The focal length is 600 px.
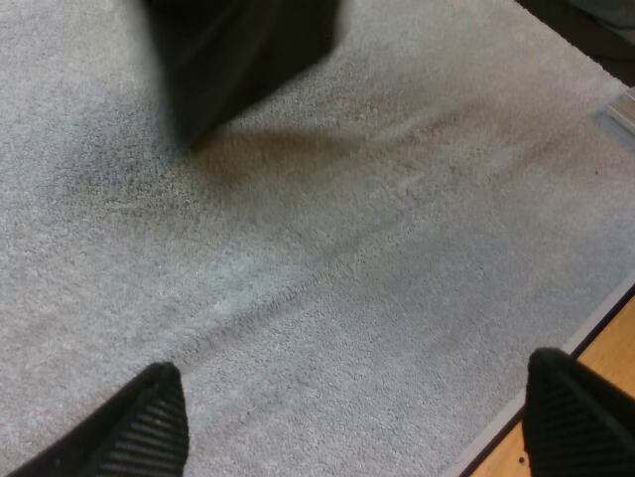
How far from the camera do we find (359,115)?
0.493m

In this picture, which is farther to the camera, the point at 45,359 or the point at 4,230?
the point at 4,230

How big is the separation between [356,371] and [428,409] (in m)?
0.047

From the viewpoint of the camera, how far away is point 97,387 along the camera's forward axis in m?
0.319

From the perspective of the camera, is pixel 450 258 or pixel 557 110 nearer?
pixel 450 258

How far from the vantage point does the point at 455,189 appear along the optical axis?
0.468m

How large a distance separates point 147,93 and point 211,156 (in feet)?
0.244

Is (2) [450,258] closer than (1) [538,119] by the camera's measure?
Yes

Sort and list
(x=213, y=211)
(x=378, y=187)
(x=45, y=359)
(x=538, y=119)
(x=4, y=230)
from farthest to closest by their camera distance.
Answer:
1. (x=538, y=119)
2. (x=378, y=187)
3. (x=213, y=211)
4. (x=4, y=230)
5. (x=45, y=359)

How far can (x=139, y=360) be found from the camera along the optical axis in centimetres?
33.2

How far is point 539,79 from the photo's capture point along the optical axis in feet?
1.922

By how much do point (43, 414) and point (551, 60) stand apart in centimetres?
55.0

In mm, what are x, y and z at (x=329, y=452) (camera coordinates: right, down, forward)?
(0, 109, 326)

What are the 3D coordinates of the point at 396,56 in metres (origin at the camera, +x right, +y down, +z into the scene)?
(0.060, -0.176, 0.553)

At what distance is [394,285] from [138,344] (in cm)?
16.5

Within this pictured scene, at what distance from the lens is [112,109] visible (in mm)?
433

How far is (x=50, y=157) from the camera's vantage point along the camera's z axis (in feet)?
1.308

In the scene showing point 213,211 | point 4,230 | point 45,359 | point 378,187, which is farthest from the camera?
point 378,187

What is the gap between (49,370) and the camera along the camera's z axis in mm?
318

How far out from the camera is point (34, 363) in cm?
31.9

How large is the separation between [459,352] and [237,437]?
14.9 centimetres

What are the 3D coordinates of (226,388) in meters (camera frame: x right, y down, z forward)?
(-0.057, 0.076, 0.334)

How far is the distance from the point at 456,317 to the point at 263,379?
136mm
